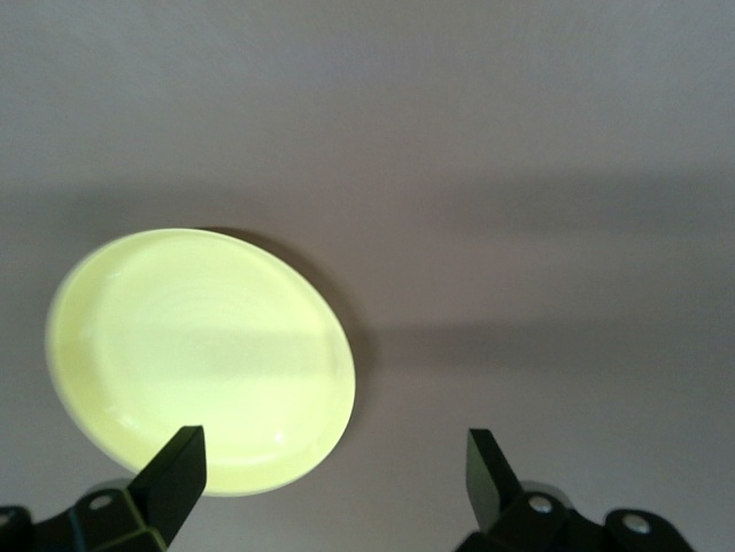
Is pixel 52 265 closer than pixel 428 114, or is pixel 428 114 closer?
pixel 428 114

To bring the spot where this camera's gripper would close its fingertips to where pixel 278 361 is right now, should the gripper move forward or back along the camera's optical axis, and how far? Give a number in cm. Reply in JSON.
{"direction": "forward", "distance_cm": 11.4}

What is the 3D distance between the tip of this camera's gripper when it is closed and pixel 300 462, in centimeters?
15.0

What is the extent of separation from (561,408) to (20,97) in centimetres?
36.3

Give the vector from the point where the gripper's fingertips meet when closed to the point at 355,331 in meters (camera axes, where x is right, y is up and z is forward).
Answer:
(0.002, 0.027, 0.110)

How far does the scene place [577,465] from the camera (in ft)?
0.978

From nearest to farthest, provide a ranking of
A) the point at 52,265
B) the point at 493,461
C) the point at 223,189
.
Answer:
the point at 493,461, the point at 223,189, the point at 52,265

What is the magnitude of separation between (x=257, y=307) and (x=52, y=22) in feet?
0.591

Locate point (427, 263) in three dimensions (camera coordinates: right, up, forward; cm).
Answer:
(3.3, 0.8, 25.6)

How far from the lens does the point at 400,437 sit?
29.9 cm

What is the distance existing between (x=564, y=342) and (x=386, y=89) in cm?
17.9

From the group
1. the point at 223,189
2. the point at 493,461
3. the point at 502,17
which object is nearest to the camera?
the point at 493,461

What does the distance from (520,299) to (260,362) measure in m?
0.164

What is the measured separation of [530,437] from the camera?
0.293 m

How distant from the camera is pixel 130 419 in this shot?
29.8 cm

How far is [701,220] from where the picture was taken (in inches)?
9.39

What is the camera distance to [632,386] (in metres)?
0.276

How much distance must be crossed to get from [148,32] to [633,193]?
0.265m

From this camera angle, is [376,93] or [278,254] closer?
[376,93]

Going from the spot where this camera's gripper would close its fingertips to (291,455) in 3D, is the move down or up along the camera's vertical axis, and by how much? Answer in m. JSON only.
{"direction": "down", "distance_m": 0.060}

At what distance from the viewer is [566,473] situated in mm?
301

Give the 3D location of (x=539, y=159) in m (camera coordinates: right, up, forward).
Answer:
(0.089, 0.062, 0.233)

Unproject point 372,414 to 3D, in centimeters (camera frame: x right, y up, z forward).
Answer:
(0.1, -9.0, 29.4)

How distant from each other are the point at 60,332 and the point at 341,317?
17.2 cm

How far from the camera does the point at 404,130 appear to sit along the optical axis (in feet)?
0.761

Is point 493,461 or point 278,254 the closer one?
point 493,461

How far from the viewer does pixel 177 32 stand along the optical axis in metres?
0.222
